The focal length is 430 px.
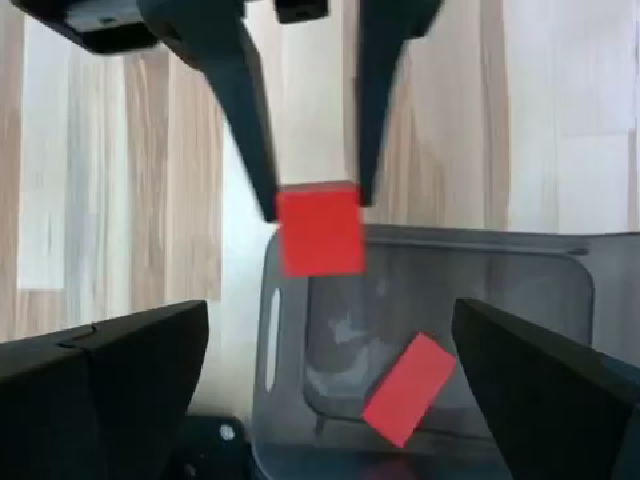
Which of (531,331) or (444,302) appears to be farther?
(444,302)

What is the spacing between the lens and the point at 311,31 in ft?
1.003

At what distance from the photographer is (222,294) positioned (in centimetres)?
30.3

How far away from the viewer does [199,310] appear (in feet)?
0.331

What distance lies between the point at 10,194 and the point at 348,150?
0.272 m

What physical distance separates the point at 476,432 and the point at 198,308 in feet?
0.791

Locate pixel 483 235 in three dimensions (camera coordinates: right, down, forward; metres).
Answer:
(0.103, -0.003, 0.283)

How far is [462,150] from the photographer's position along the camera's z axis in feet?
0.945

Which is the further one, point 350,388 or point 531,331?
point 350,388

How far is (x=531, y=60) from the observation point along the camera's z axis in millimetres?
286

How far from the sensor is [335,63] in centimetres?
30.2

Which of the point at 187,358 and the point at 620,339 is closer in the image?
the point at 187,358

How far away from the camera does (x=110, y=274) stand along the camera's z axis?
1.034 ft

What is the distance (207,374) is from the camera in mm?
301

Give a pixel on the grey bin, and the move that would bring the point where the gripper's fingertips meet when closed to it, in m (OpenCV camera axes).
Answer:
[606, 272], offset (0.170, 0.000, 0.163)

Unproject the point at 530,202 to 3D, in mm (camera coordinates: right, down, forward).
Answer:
(131, -24, 281)

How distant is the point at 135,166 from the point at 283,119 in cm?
11.8

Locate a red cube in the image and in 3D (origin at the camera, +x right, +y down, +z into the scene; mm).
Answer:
[320, 230], at (0, -3, 155)

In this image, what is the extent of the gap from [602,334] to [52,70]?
43.5 cm
